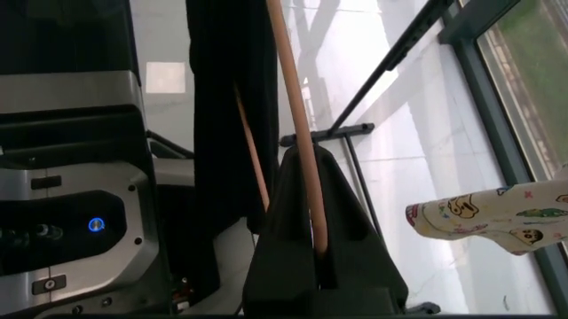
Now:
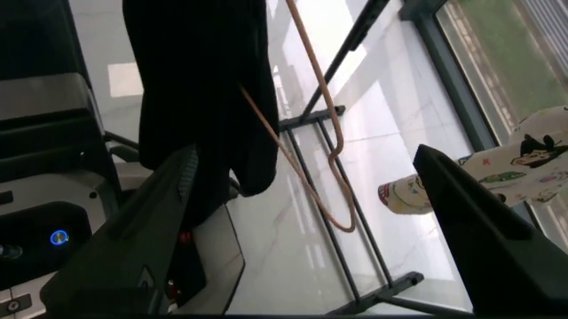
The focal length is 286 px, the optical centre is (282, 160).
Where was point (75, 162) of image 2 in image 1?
[119, 154]
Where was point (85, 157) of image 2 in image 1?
[128, 150]
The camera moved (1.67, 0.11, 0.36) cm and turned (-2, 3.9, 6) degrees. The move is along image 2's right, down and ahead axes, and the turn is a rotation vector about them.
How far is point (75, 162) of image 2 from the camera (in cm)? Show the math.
Match in image 1: (119, 154)
Lens distortion: small
Corrected for the turn = (119, 154) rotated by (2, -3.9, -6) degrees = (92, 162)
Parallax in x = 92 − 75 = 17 px
Pixels from centre = 92 − 282 = -190 px
Depth = (focal length × move right − pixels from centre × move ahead) / parallax = (286 × 1.67 − (-190) × 0.36) / 17 = (477.62 − (-68.4)) / 17 = 546.02 / 17 = 32.1 cm
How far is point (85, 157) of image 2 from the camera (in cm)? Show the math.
Match in image 1: (128, 150)
Lens distortion: small
Corrected for the turn = (128, 150) rotated by (2, -3.9, -6) degrees = (101, 157)
Parallax in x = 101 − 85 = 16 px
Pixels from centre = 101 − 282 = -181 px
Depth = (focal length × move right − pixels from centre × move ahead) / parallax = (286 × 1.67 − (-181) × 0.36) / 16 = (477.62 − (-65.16)) / 16 = 542.78 / 16 = 33.9 cm
